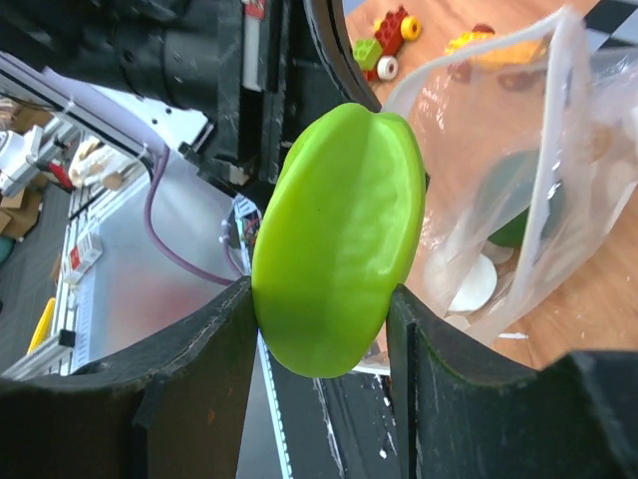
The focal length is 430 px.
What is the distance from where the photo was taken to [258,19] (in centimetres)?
17.0

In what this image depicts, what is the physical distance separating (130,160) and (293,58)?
0.774 metres

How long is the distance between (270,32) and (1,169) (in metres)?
1.397

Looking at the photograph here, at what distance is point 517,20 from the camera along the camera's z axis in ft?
1.533

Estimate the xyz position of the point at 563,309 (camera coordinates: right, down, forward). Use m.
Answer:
(0.193, 0.056, 0.327)

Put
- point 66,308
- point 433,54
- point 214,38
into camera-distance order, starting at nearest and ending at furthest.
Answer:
1. point 214,38
2. point 433,54
3. point 66,308

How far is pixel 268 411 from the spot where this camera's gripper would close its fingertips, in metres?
0.346

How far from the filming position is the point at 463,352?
3.21 inches

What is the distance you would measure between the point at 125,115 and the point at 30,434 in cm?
82.4

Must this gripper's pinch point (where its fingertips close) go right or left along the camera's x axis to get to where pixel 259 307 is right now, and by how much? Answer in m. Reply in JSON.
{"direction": "left", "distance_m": 0.020}

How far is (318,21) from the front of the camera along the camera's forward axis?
0.577 feet

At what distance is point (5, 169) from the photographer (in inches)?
48.88

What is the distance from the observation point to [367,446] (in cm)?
37.6

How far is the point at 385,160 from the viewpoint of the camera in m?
0.124

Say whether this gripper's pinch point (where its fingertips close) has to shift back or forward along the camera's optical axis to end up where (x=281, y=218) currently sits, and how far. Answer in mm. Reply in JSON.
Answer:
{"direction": "back", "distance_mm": 25}

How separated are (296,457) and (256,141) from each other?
326mm

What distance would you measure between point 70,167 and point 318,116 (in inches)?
38.97

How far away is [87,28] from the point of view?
196mm

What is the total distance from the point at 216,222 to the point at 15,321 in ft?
9.755

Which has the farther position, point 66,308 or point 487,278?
point 66,308

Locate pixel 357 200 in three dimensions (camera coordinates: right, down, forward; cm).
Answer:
(1.1, -1.2, 12.6)

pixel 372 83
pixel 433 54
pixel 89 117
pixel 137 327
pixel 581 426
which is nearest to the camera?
pixel 581 426

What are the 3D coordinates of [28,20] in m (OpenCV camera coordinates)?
(-0.117, -0.088, 0.177)

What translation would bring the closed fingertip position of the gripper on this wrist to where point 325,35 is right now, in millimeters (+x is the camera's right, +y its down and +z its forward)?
(1, -104, 32)

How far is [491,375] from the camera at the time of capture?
2.65 inches

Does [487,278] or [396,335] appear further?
[487,278]

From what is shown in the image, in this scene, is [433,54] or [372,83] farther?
[372,83]
